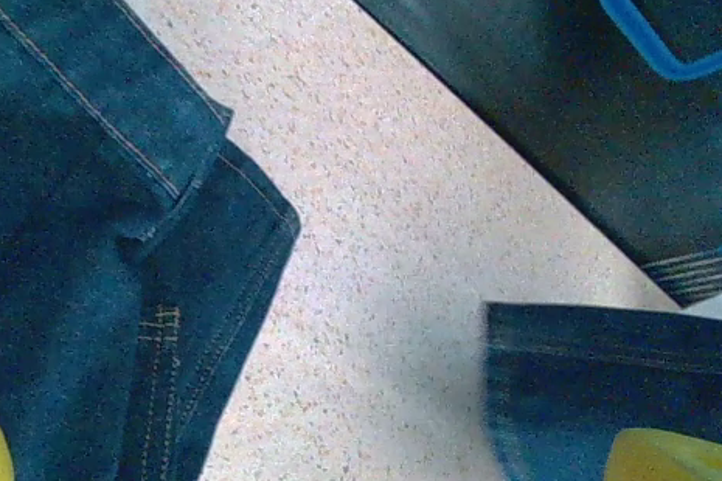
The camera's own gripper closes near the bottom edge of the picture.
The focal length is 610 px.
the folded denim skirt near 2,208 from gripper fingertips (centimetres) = 17.3
